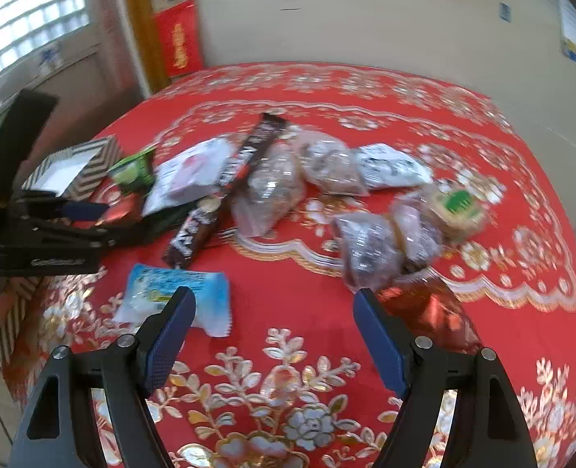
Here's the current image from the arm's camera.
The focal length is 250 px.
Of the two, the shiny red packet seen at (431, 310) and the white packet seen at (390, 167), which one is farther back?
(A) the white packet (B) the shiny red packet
(A) the white packet

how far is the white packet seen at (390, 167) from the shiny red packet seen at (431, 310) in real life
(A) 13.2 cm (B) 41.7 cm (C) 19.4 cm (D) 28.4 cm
(A) 13.2 cm

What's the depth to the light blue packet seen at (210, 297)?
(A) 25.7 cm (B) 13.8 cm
(B) 13.8 cm

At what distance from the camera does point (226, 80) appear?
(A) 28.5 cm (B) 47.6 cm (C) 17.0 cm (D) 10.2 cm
(B) 47.6 cm

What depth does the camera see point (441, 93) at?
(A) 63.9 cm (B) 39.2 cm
(B) 39.2 cm

